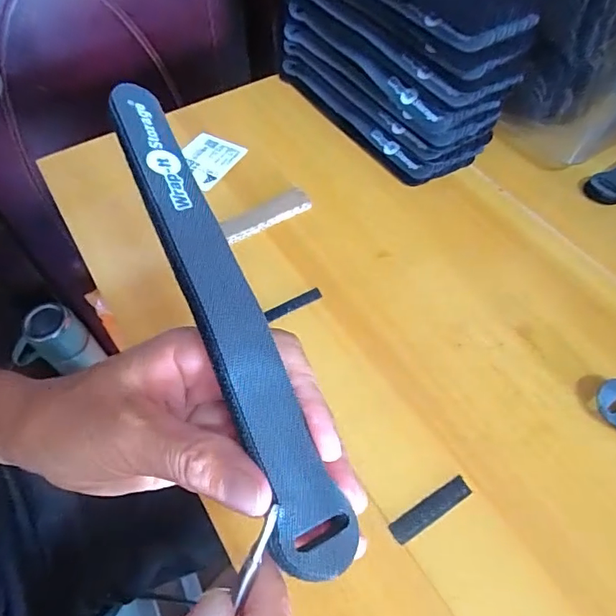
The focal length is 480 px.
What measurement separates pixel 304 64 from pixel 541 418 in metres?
0.359

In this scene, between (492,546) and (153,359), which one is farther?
(492,546)

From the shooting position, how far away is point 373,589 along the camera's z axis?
0.223m

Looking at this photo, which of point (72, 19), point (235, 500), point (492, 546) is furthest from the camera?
point (72, 19)

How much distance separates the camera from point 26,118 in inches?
19.36

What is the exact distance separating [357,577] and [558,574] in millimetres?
95

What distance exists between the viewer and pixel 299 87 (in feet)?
1.481

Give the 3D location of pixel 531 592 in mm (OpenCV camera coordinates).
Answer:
(103, 132, 221)

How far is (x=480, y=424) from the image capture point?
10.58 inches

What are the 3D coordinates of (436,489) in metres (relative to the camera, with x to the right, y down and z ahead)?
(0.067, 0.095, 0.250)

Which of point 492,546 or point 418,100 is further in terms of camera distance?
point 418,100

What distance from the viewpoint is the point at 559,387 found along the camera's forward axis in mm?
279

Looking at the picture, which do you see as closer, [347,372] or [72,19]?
[347,372]

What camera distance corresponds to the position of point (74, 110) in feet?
1.631

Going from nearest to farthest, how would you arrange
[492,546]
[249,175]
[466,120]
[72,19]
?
[492,546]
[466,120]
[249,175]
[72,19]

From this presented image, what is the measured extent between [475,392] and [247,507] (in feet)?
0.579

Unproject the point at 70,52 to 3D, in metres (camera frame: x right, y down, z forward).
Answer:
(-0.230, -0.247, 0.464)

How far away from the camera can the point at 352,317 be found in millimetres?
313

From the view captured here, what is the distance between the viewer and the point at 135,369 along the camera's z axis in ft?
0.601

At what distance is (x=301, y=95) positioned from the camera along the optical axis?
17.76 inches

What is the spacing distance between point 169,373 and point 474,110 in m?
0.284

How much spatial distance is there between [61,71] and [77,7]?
62 millimetres

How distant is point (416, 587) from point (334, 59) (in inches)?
15.21
